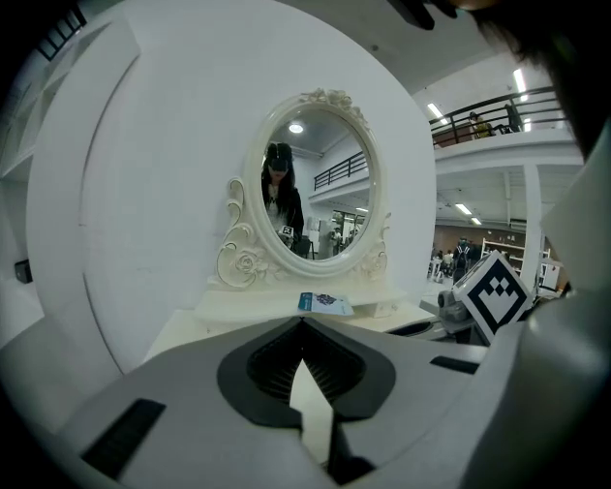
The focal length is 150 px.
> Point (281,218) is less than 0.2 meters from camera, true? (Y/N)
N
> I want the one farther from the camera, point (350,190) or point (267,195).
Point (350,190)
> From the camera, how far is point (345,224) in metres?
0.563 meters
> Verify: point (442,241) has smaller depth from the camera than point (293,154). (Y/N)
N
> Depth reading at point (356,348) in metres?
0.058 meters
